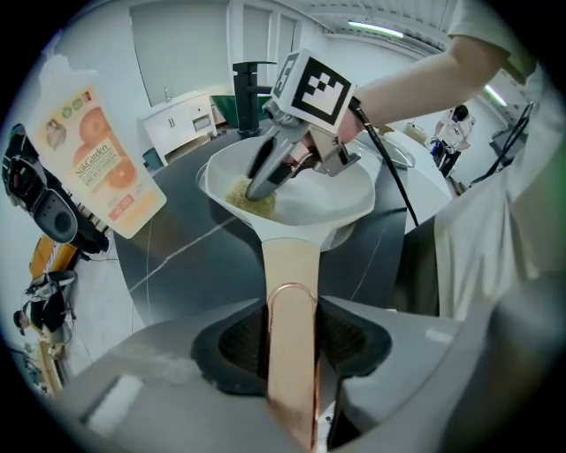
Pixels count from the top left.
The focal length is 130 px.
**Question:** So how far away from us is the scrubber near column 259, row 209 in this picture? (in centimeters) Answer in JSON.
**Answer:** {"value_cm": 18.8}

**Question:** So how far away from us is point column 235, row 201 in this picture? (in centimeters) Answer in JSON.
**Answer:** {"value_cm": 18.2}

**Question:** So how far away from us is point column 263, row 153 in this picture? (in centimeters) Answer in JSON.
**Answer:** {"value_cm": 17.6}

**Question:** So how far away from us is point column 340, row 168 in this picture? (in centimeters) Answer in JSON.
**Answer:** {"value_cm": 17.4}

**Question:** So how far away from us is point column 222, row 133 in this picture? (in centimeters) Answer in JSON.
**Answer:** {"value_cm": 157.8}

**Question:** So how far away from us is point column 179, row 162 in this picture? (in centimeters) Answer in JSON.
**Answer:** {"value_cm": 24.1}

